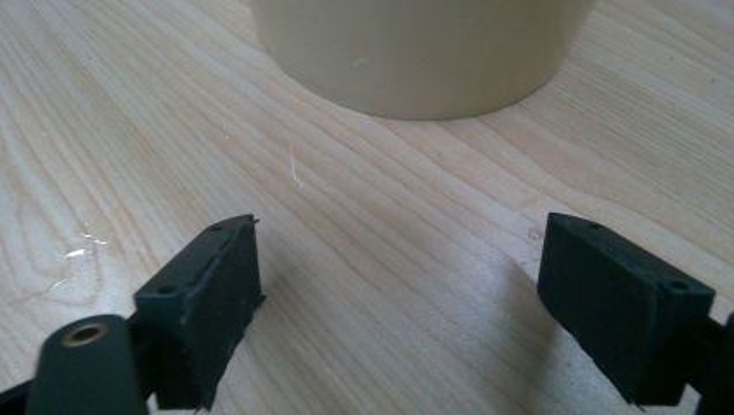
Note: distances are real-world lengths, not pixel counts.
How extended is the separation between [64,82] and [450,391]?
17.1 cm

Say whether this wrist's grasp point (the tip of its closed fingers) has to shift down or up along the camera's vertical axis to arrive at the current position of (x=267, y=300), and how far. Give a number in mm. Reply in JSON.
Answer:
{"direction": "down", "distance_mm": 18}

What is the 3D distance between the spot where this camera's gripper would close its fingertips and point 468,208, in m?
0.02

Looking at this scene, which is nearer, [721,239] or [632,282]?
[632,282]

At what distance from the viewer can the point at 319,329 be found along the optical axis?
0.10 m

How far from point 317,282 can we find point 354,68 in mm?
68

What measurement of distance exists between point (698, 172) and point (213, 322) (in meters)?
0.15

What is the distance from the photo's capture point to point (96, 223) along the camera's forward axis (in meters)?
0.11

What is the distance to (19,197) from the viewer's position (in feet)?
0.38

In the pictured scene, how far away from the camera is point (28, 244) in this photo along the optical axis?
0.11 metres

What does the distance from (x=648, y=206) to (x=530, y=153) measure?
3.9cm

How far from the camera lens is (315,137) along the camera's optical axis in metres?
0.13

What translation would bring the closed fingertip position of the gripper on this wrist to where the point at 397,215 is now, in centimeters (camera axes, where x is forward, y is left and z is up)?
(0.1, 0.0, 0.4)

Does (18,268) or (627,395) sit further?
(18,268)

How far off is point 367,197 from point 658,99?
11.7 centimetres

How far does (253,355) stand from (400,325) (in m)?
0.04

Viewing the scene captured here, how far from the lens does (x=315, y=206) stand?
115 millimetres

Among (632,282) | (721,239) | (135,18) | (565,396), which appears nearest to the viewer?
(632,282)

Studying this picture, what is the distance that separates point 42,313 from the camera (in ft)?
0.32

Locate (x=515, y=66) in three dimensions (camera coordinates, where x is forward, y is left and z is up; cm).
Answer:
(12.0, -4.8, 4.5)

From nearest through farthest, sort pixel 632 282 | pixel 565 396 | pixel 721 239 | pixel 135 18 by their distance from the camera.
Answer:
1. pixel 632 282
2. pixel 565 396
3. pixel 721 239
4. pixel 135 18

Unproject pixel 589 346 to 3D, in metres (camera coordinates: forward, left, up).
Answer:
(0.073, -0.043, -0.027)

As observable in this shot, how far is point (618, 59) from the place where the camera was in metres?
0.15

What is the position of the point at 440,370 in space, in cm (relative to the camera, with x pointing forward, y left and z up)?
(9.2, -1.8, -4.0)

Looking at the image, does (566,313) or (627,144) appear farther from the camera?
(627,144)

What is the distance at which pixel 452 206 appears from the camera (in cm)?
11.5

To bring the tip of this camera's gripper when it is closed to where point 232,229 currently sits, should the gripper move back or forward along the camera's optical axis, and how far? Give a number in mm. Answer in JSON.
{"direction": "back", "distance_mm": 33}
